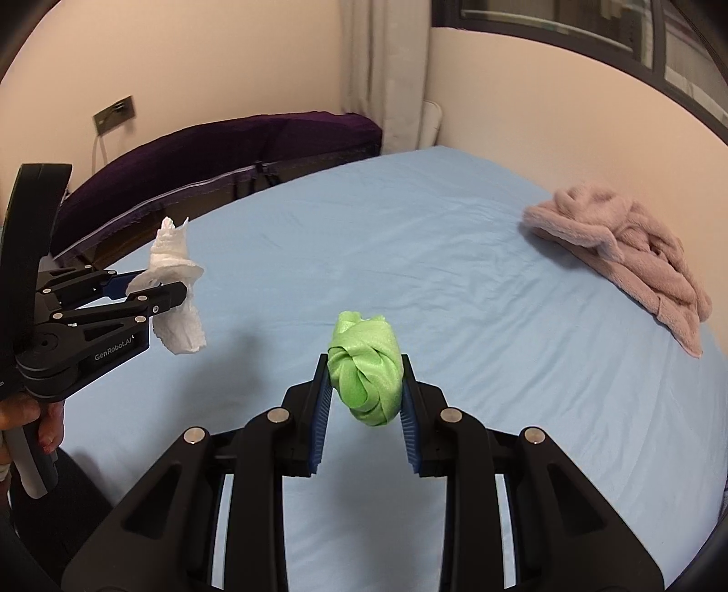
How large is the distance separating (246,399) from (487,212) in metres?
0.59

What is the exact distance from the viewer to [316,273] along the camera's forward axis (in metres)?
0.44

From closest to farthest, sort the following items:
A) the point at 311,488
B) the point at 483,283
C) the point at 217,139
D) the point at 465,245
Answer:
1. the point at 311,488
2. the point at 483,283
3. the point at 465,245
4. the point at 217,139

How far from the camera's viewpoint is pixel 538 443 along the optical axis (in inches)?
2.40

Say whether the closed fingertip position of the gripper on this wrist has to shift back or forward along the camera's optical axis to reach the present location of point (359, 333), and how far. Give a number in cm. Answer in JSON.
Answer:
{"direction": "back", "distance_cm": 2.0}

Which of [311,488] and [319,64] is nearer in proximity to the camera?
[311,488]

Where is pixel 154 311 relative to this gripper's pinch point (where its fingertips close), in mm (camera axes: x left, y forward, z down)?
(136, 15, -25)

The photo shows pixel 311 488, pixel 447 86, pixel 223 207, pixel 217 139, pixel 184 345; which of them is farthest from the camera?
pixel 447 86

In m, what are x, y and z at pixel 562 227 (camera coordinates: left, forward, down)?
(-0.338, 0.382, -0.112)

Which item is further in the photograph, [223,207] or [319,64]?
[319,64]

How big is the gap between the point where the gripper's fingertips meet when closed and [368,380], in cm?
3.1

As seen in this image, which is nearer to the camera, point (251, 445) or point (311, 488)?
point (251, 445)

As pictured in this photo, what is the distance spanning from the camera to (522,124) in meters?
0.67

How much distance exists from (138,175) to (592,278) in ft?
3.86

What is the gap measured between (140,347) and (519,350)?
400 millimetres

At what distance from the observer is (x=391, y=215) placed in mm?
551

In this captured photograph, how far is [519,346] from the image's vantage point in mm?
338

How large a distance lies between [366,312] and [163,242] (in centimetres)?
26.9

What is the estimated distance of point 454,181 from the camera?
688 millimetres

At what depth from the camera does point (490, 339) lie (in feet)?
1.14

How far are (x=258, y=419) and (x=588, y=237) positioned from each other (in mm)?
515

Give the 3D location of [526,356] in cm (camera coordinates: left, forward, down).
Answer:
(-22.0, 32.7, 8.5)

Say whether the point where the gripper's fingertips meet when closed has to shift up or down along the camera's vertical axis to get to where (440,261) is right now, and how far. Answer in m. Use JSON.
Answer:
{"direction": "up", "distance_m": 0.090}

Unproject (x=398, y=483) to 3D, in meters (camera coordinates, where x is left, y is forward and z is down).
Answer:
(-0.035, 0.232, 0.189)

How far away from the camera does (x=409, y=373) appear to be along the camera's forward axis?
10.6cm

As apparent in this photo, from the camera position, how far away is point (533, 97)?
58.3cm

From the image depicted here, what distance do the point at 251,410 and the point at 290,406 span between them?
242 millimetres
